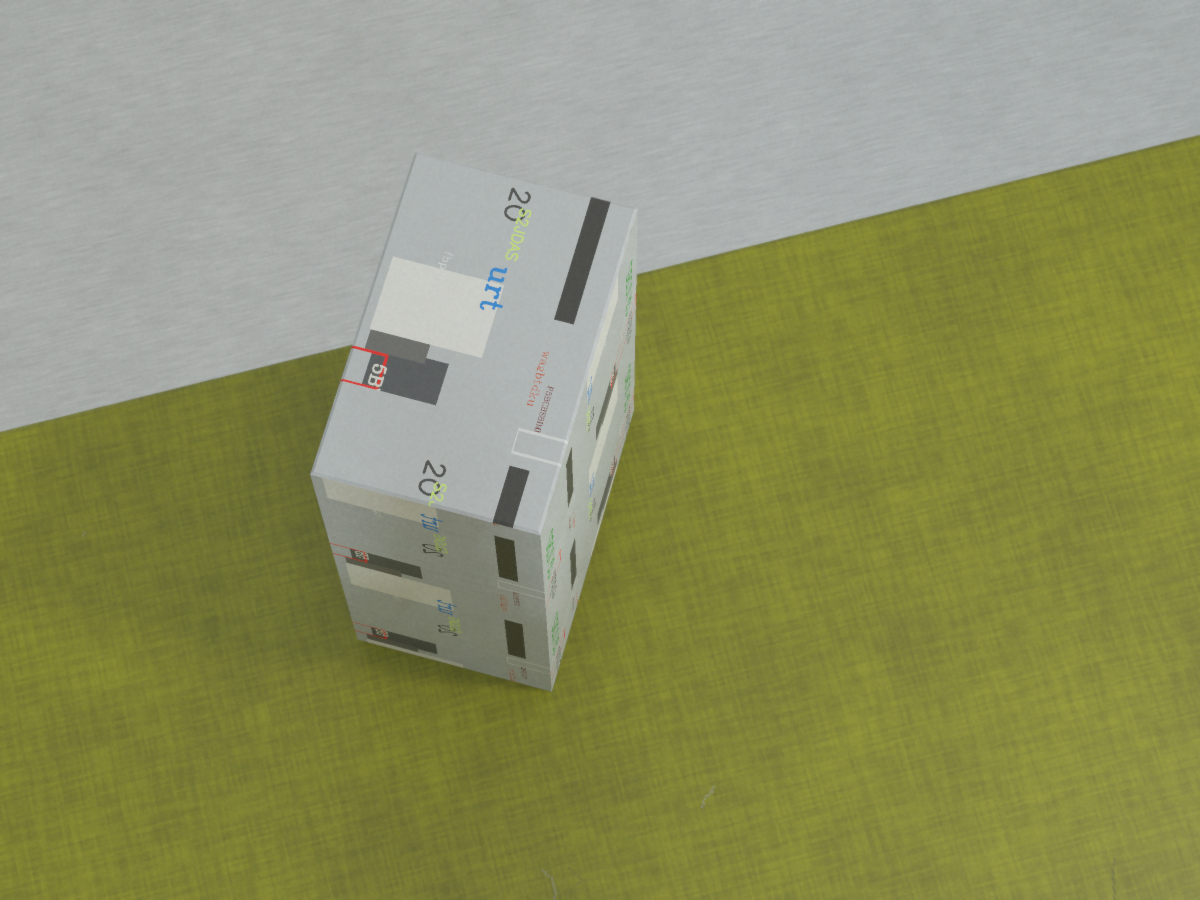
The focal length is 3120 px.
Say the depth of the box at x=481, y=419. 78.7 centimeters
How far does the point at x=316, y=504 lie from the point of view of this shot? 94.4 centimeters
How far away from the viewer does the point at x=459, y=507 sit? 78.0 centimeters
